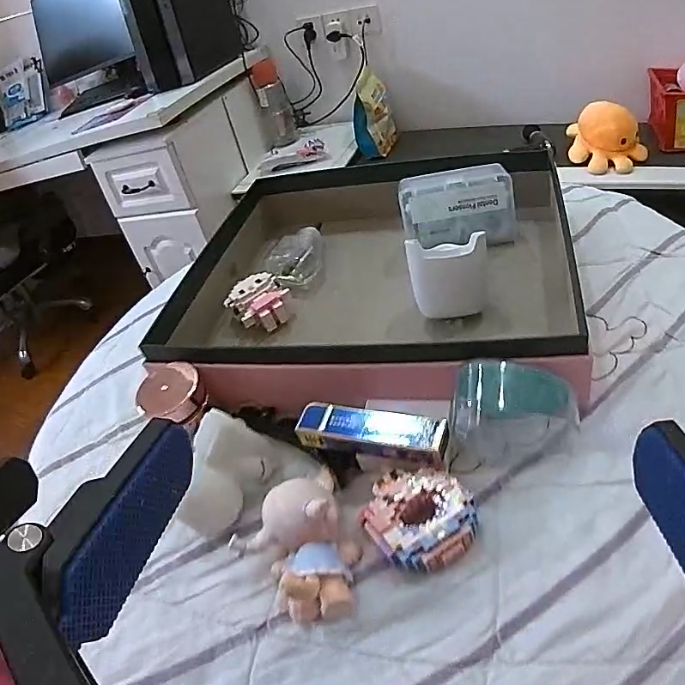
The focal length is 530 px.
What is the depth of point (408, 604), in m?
0.214
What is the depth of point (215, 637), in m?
0.205
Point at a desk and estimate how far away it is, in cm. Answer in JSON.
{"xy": [76, 135], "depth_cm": 116.8}
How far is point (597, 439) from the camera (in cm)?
26.9
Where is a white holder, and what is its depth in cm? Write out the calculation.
Position in the image: (447, 276)
Edge pixels: (410, 281), (486, 273)
Apparent span = √((486 - 410)² + (281 - 273)²) = 76 px
Physical span ≈ 5.1 cm
Distance = focal length × physical span / apparent span = 530 × 5.1 / 76 = 35.6 cm
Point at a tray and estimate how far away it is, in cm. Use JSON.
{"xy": [364, 351], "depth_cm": 28.4}
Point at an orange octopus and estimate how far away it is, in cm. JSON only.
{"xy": [604, 130], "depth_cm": 111.8}
